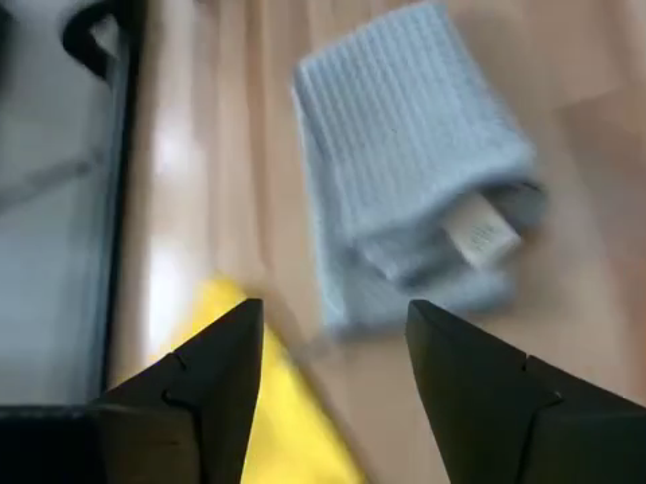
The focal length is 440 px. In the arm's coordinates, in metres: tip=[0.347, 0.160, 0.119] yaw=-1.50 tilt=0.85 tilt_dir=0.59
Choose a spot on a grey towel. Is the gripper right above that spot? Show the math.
Grey towel: at (416, 170)
Where the gripper would land: (456, 365)
Error right in the picture ≈ -0.003 m
Error up in the picture ≈ 0.097 m
Picture right, in the arm's axes = (cos(yaw), sin(yaw)) = (cos(-1.50), sin(-1.50)) = (0.071, -0.997)
Picture up, in the arm's axes = (-sin(yaw), cos(yaw)) = (0.997, 0.071)
Move = error right × picture right + error up × picture up = -0.003 × (0.071, -0.997) + 0.097 × (0.997, 0.071) = (0.096, 0.010) m
New position = tip + move = (0.347, 0.160) + (0.096, 0.010) = (0.443, 0.170) m
Length of the move = √(0.096² + 0.010²) = 0.097 m
Lined up (within 0.02 m)? 0.097 ≥ 0.02, so no
